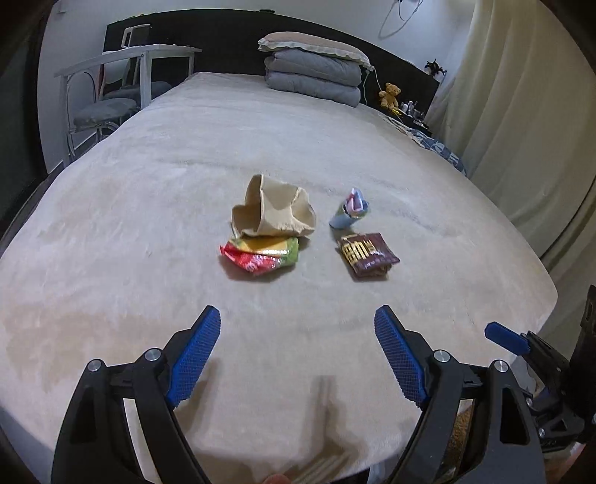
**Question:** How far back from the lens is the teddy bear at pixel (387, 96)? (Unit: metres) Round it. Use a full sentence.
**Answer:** The camera sees the teddy bear at pixel (387, 96) at a depth of 1.58 metres.

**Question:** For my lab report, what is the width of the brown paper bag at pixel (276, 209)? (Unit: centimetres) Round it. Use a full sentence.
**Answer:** A gripper closing on the brown paper bag at pixel (276, 209) needs an opening of about 5 centimetres.

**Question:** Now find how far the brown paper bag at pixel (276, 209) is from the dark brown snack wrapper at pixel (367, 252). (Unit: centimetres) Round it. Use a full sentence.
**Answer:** In the real scene, the dark brown snack wrapper at pixel (367, 252) and the brown paper bag at pixel (276, 209) are separated by 11 centimetres, point to point.

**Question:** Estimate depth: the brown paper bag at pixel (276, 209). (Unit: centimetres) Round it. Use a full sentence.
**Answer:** The camera sees the brown paper bag at pixel (276, 209) at a depth of 21 centimetres.

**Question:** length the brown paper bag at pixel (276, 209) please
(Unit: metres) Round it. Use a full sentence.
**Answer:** The overall length of the brown paper bag at pixel (276, 209) works out to 0.08 metres.

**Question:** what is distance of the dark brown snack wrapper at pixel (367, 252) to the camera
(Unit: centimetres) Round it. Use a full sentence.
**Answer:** From the viewpoint of this photo, the dark brown snack wrapper at pixel (367, 252) is 24 centimetres away.

